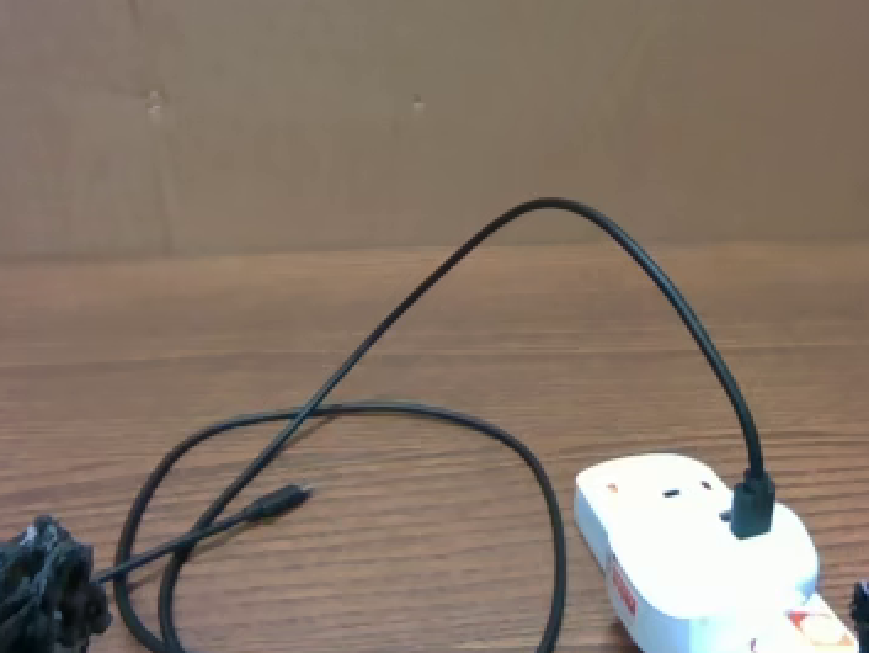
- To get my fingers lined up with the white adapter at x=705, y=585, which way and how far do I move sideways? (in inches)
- Close to 2.7 inches right.
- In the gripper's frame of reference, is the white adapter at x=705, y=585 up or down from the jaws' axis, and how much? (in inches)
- Target offset 5.1 inches down.
